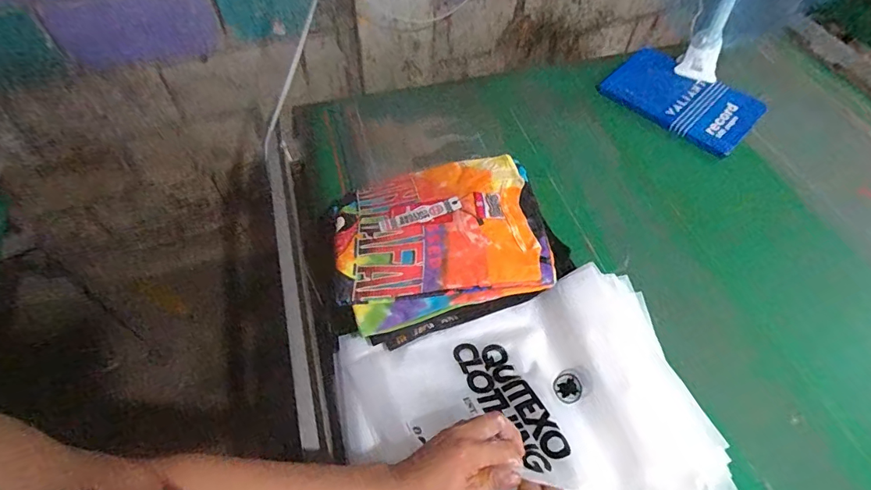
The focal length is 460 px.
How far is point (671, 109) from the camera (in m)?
0.948
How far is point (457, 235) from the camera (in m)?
0.611
